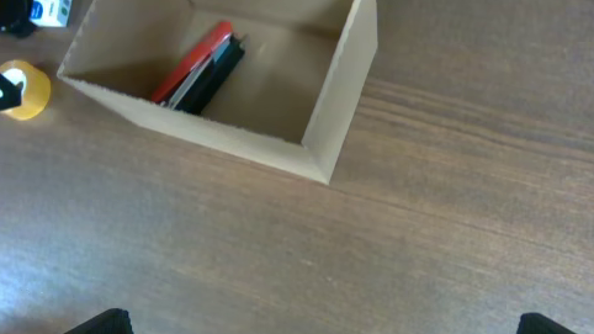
larger camera distance the surface at (468, 120) or the surface at (93, 232): the surface at (93, 232)
larger camera distance the surface at (307, 70) or the surface at (337, 322): the surface at (307, 70)
the surface at (271, 228) range from camera: 33.7 cm
